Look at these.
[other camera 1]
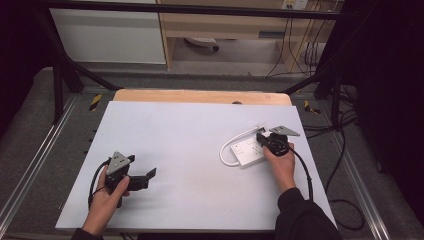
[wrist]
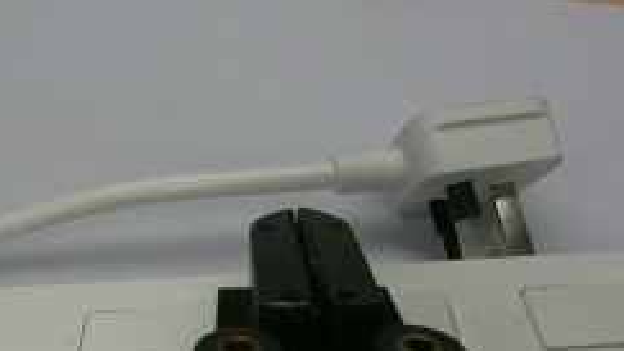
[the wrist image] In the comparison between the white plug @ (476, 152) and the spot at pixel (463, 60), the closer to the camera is the white plug @ (476, 152).
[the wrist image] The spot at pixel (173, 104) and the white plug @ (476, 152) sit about 11.6 cm from each other.
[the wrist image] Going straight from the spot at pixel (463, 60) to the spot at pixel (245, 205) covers 10.6 cm.
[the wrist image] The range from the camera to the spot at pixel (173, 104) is 20.6 cm.
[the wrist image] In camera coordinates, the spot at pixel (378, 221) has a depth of 16.2 cm.
